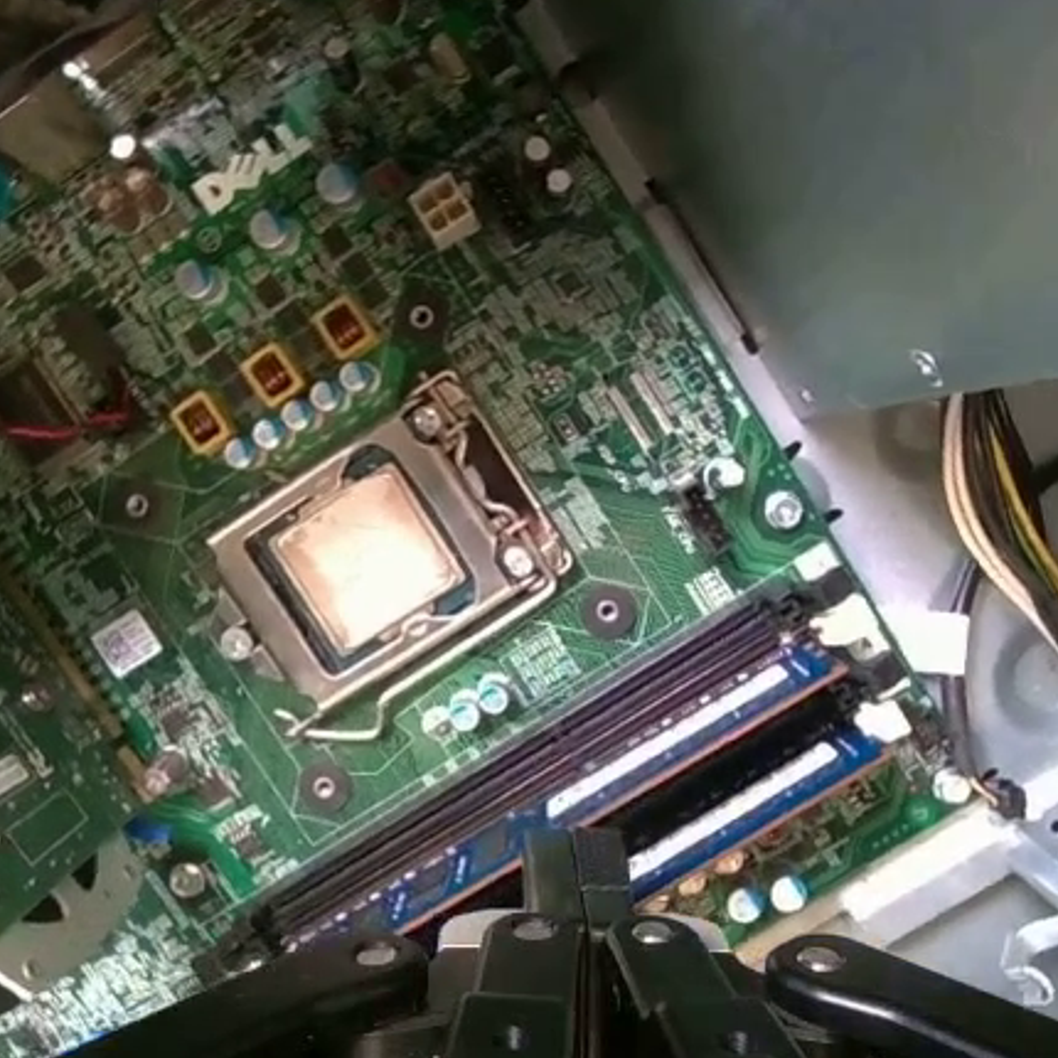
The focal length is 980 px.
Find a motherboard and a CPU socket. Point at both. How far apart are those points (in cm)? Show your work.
Motherboard: at (237, 544), depth ≈ 21.0 cm
CPU socket: at (407, 547), depth ≈ 20.8 cm
Difference across the image ≈ 3.7 cm
Depth difference = 21.0 - 20.8 = 0.2 cm
Straight-line distance = √(difference across the image² + depth difference²) = √(3.7² + 0.2²) = 3.7 cm
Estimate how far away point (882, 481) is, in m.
0.218
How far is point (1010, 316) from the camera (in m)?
0.113
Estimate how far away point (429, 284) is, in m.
0.208
